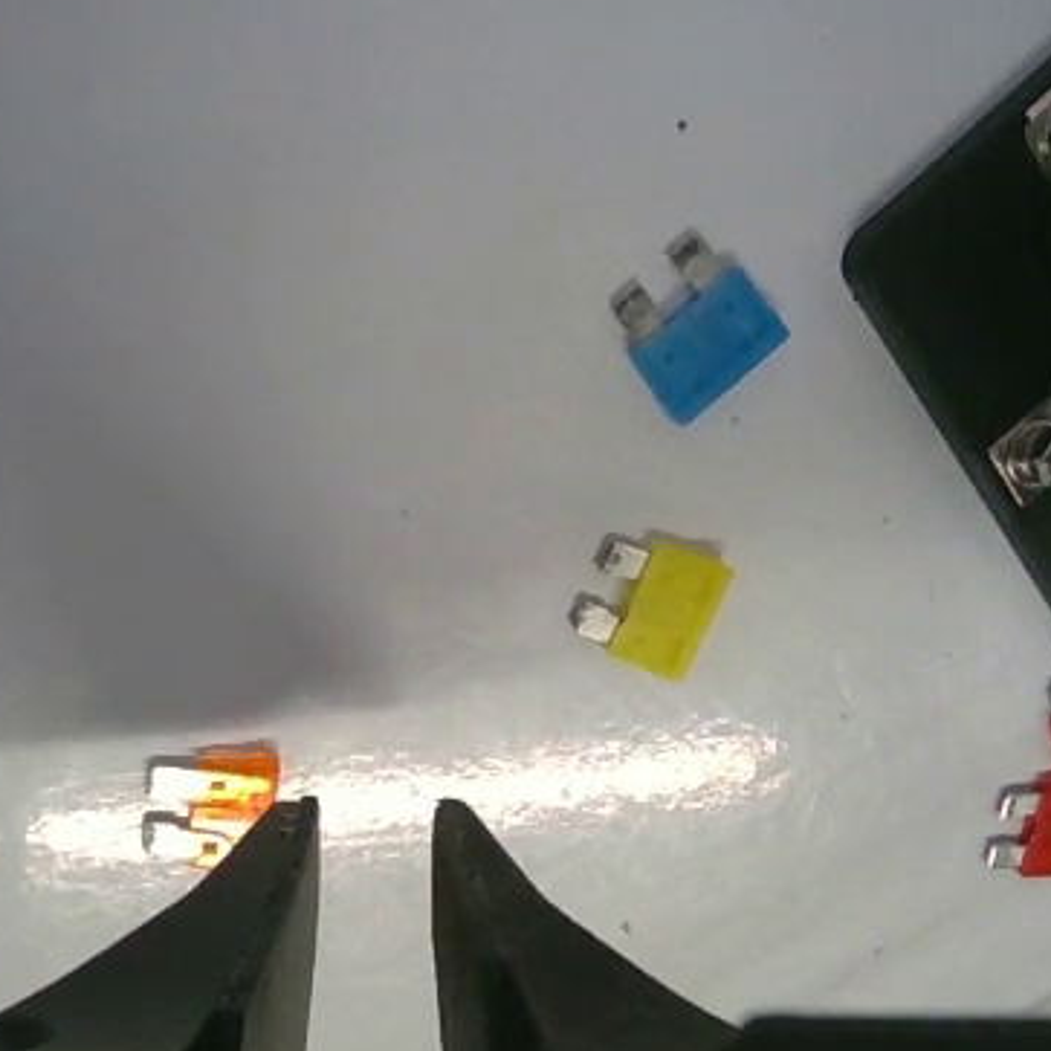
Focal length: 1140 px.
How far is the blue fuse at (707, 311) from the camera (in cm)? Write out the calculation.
Actual size ≈ 1.9 cm
Edges: (638, 369), (749, 276)
Size in the image = √((749 − 638)² + (369 − 276)²) = 145 px
Depth = focal length × actual size ÷ size in the image = 1140 × 1.9 ÷ 145 = 14.9 cm
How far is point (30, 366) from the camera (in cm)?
14.1
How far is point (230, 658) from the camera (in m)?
0.160
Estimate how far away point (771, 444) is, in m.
0.162
